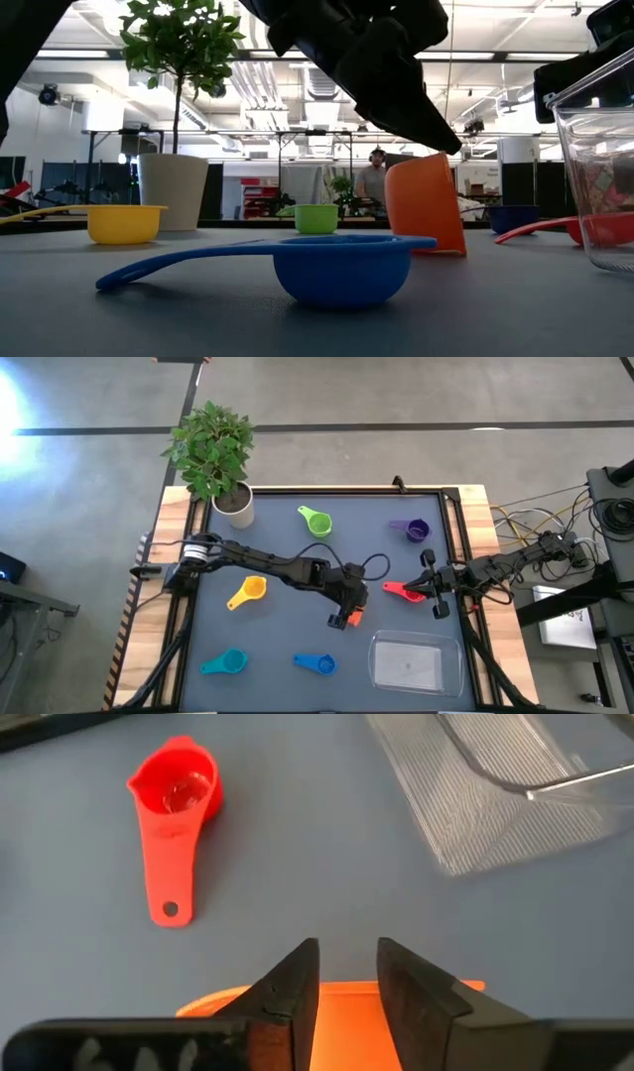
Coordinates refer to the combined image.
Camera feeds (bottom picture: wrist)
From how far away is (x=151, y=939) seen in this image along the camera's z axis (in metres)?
0.20

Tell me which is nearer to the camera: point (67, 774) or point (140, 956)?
point (140, 956)

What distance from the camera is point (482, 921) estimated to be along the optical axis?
0.19 m

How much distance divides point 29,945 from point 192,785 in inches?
5.75

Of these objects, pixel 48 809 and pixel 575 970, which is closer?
pixel 575 970

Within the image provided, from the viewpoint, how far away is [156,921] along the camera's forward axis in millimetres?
197

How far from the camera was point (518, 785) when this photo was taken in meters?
0.22

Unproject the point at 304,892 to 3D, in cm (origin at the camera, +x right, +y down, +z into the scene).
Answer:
(-1.0, -0.2, 20.3)

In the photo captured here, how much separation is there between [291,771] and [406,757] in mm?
87

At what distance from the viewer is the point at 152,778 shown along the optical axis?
0.710 feet

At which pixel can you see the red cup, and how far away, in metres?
(175, 803), 0.218 metres

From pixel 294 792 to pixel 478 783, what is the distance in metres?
0.13

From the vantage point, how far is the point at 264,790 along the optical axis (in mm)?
238

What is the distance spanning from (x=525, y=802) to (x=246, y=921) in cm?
19.7

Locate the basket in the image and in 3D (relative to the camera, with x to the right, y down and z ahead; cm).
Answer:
(515, 795), at (13.1, -6.8, 21.4)

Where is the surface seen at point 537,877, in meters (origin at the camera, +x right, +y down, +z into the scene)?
(0.133, -0.011, 0.194)

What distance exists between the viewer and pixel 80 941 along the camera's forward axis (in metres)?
0.20

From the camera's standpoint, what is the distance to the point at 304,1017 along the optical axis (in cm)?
7.2
